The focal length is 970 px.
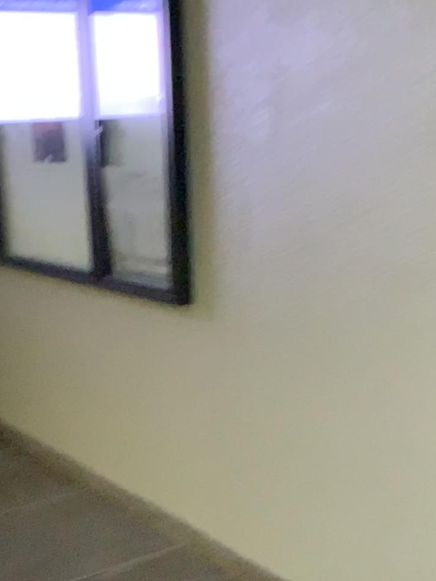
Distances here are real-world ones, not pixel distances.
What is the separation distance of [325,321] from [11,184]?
2.02m

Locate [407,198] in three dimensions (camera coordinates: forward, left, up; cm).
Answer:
(236, -45, 22)

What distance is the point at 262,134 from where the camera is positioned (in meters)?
2.77

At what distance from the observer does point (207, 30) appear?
292 cm

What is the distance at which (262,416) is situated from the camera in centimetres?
295

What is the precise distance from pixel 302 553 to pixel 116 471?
1110mm

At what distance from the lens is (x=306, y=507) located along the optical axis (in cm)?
282

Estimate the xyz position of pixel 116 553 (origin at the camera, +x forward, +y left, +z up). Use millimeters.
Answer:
(3277, 350, -906)

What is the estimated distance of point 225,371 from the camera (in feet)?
10.1

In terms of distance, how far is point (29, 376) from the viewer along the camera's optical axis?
430 centimetres

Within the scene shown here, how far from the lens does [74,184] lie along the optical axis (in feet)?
12.2

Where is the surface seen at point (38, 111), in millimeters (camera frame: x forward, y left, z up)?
(3864, 717, 714)

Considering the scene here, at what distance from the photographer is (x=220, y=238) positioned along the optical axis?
9.88ft

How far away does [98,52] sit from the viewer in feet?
11.2

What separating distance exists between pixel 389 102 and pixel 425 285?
1.45ft
